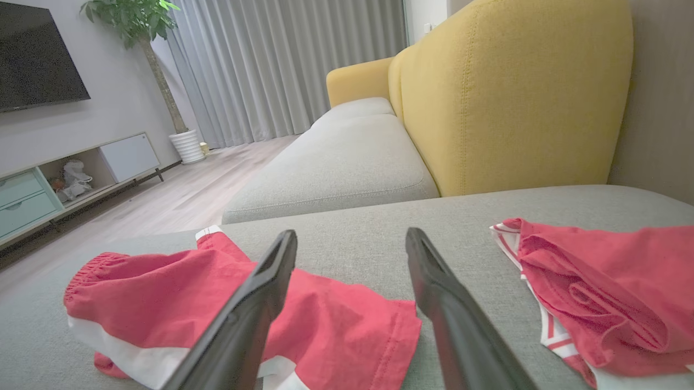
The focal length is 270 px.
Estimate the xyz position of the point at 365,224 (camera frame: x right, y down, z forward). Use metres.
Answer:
(0.027, 0.043, 0.390)

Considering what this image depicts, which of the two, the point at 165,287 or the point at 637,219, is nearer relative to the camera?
the point at 165,287

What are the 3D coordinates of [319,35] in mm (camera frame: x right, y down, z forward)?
(-337, -1951, 3454)

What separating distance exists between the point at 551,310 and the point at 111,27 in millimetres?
4025

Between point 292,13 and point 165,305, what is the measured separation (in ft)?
12.877

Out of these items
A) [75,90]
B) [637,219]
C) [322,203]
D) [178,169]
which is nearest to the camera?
[637,219]

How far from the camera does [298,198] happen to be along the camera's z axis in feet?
2.153

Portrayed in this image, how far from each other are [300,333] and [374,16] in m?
3.869

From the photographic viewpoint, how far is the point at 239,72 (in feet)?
11.991

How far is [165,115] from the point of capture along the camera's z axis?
3.308 metres

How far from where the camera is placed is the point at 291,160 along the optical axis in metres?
0.878

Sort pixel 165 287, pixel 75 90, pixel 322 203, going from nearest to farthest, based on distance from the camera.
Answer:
1. pixel 165 287
2. pixel 322 203
3. pixel 75 90

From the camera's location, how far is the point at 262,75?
143.66 inches

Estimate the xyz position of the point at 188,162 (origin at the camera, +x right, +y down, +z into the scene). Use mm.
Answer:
(-1958, -404, 3361)

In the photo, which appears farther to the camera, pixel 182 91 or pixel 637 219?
pixel 182 91

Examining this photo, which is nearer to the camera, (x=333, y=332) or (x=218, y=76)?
(x=333, y=332)

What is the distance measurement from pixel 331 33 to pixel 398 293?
12.494ft

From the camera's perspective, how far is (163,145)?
3.199 metres

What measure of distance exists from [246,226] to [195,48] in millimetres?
4062

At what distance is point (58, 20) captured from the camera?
2.243m

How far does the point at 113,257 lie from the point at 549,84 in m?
0.632

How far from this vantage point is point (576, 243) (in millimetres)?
216

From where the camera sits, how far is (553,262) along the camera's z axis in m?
0.211
